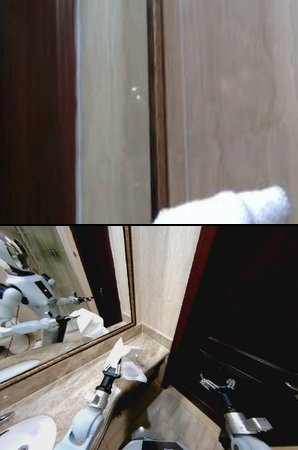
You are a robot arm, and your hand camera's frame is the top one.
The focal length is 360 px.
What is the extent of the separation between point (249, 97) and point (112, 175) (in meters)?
0.355

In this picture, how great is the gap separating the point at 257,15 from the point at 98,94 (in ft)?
1.373

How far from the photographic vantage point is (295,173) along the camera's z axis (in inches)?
23.90

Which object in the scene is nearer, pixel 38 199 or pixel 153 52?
pixel 153 52

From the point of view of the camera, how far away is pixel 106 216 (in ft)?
2.792

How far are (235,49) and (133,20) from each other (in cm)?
27.1

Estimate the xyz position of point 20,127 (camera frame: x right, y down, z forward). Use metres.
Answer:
(-0.373, 0.038, 1.115)

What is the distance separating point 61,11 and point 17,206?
0.442m

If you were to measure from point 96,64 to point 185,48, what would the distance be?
257 mm

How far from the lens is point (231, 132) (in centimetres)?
70.2

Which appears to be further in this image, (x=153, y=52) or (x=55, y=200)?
(x=55, y=200)

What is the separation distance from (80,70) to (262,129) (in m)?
0.523

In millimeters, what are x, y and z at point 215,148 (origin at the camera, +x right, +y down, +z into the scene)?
(140, 56, 721)

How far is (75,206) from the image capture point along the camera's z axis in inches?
36.96

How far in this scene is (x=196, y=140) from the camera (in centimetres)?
75.0

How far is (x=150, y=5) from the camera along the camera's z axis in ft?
2.473

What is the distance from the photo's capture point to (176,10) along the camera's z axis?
834 millimetres

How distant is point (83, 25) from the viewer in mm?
1008

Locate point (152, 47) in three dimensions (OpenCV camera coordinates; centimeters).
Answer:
(1.2, -9.6, 74.1)

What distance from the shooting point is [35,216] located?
3.385 ft
